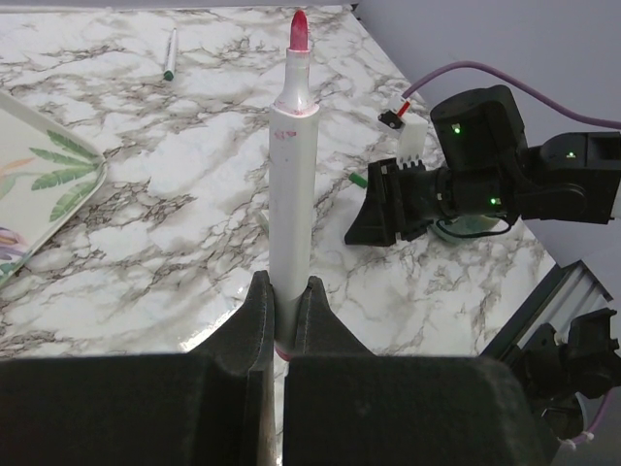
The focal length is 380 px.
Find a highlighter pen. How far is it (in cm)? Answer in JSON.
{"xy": [294, 112], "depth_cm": 8.7}
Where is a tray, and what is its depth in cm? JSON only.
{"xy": [52, 170], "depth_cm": 40.4}
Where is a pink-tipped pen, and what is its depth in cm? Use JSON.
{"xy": [298, 44], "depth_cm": 8.2}
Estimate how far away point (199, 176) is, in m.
0.482
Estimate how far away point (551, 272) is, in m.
0.708
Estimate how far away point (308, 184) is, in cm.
10.1
